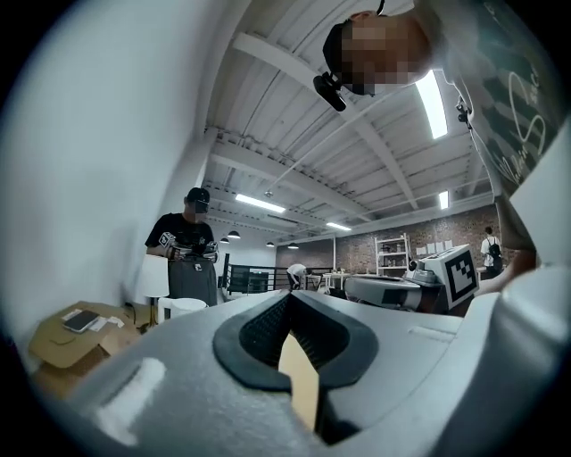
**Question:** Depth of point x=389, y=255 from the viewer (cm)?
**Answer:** 359.0 cm

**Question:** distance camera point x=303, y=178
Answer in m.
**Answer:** 2.581 m

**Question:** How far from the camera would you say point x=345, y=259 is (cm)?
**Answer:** 477.1 cm

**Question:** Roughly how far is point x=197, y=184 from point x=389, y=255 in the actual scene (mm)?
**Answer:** 5028 mm

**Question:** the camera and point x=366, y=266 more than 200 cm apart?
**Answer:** yes

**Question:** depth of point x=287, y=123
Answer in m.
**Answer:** 1.575 m

